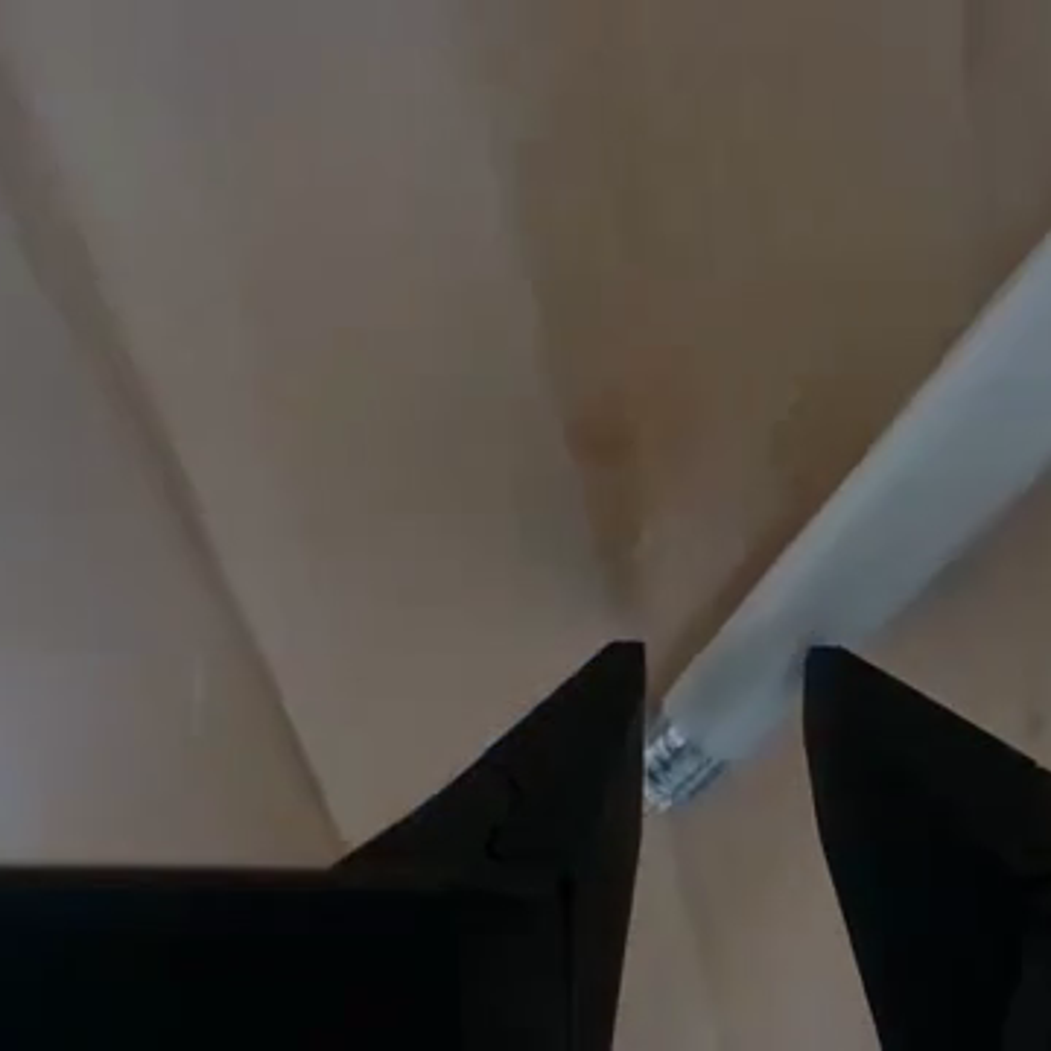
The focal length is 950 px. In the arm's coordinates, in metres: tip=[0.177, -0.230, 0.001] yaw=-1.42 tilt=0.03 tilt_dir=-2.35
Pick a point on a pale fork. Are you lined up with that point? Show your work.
Pale fork: at (970, 439)
Where the gripper would land: (731, 645)
Error right in the image ≈ 0.027 m
Error up in the image ≈ 0.027 m
Image right, in the arm's axes = (cos(yaw), sin(yaw)) = (cos(-1.42), sin(-1.42)) = (0.150, -0.989)
Image up, in the arm's axes = (-sin(yaw), cos(yaw)) = (0.989, 0.150)
Move = error right × image right + error up × image up = 0.027 × (0.150, -0.989) + 0.027 × (0.989, 0.150) = (0.031, -0.023) m
Target = tip + move = (0.177, -0.230) + (0.031, -0.023) = (0.208, -0.253) m
Length of the move = √(0.031² + (-0.023)²) = 0.039 m
Lined up (within 0.02 m)? 0.039 ≥ 0.02, so no
